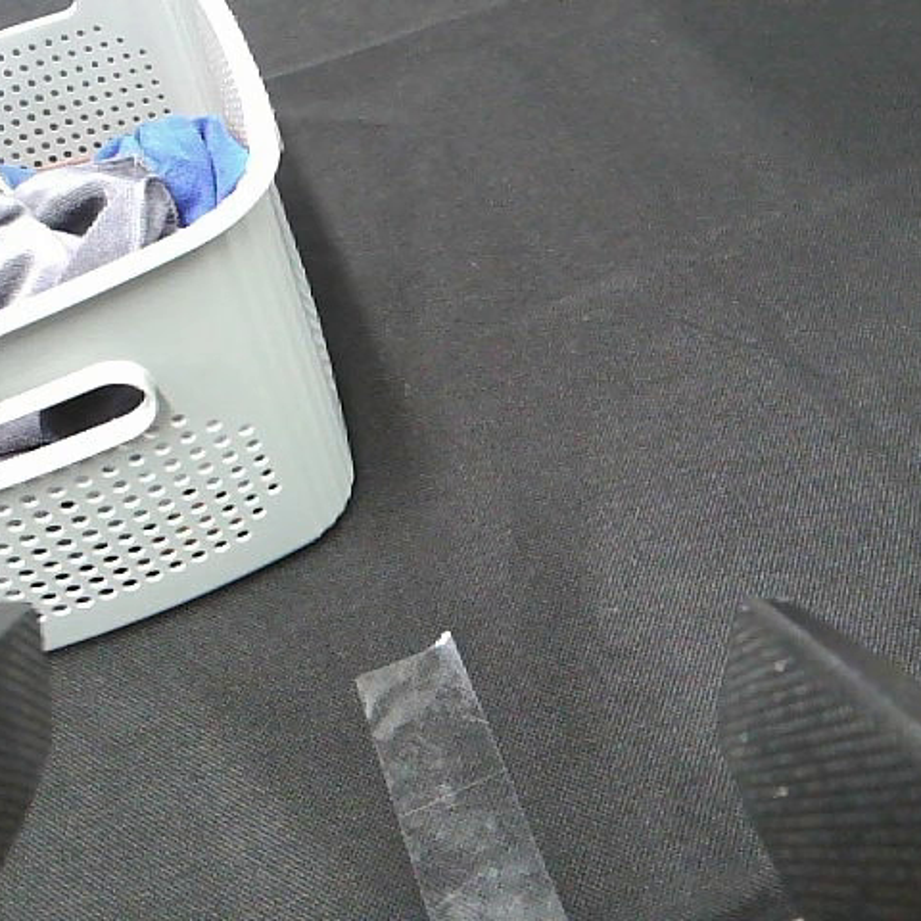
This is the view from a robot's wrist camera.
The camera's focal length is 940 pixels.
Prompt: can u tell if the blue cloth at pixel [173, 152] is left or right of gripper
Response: left

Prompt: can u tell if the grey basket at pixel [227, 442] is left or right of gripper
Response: left

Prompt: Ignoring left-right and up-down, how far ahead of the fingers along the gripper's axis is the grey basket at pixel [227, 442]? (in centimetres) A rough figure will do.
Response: ~23 centimetres

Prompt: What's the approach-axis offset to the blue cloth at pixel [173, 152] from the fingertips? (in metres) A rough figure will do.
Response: ~0.43 metres

